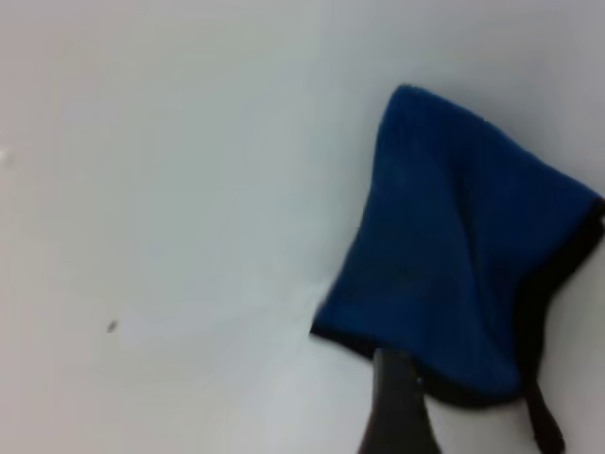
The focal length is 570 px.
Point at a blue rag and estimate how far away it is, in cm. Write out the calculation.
Pixel: (475, 231)
Edges: (423, 379), (536, 158)
Span in pixels = sqrt((536 - 423)**2 + (379 - 158)**2) = 248 px
Actual span ~ 10.5 cm
Depth = focal length * actual span / span in pixels = 570 * 10.5 / 248 = 24.1 cm
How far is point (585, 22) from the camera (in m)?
0.23
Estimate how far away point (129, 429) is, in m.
0.28
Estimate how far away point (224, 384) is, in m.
0.27
